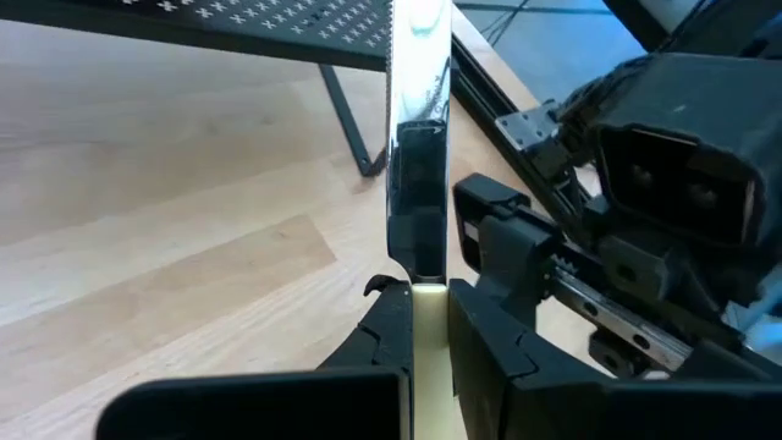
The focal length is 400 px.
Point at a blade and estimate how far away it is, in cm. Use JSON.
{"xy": [419, 50], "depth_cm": 9.4}
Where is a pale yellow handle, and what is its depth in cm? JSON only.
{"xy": [433, 383], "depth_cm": 9.4}
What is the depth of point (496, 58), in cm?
65.0
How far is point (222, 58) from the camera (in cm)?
37.5
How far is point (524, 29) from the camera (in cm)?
295.2
